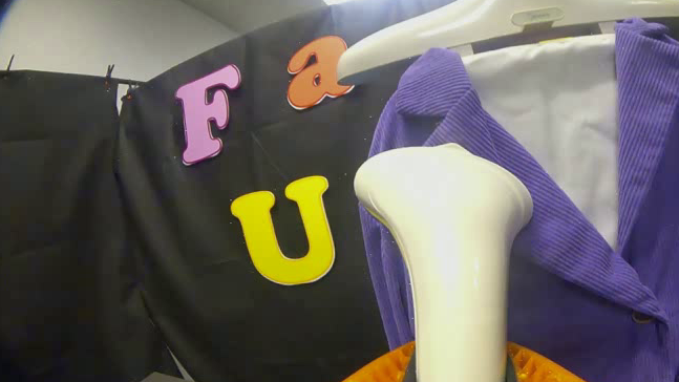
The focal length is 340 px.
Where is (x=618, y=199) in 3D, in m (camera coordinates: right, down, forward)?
(0.188, 0.007, 0.178)

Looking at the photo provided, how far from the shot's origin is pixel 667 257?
0.518 ft

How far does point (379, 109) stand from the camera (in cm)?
87.2

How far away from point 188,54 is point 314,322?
7.228 feet

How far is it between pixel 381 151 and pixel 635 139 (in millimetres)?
193

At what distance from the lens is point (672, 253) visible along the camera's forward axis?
156 mm

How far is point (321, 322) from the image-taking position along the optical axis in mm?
876

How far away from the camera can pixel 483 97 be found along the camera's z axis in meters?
0.224

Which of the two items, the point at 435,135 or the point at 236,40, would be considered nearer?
the point at 435,135

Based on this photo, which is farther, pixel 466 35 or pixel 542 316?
pixel 466 35

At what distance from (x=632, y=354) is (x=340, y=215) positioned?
75.1 cm

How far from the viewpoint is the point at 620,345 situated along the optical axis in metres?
0.165

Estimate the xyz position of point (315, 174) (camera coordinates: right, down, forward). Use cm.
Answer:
(-6.5, -4.8, 90.8)

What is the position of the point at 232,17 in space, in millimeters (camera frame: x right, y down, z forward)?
(-1081, -1667, 2560)

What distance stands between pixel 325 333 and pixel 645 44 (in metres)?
0.955

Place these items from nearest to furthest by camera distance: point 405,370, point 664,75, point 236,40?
point 405,370
point 664,75
point 236,40

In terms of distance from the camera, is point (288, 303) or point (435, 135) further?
point (288, 303)

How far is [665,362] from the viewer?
5.59 inches

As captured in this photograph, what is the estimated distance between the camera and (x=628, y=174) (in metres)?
0.170

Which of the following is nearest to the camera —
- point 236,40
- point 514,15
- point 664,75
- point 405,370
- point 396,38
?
point 405,370

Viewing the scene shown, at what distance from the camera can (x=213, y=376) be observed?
37.19 inches

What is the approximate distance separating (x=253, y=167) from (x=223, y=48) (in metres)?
0.494

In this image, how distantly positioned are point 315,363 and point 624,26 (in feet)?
3.452
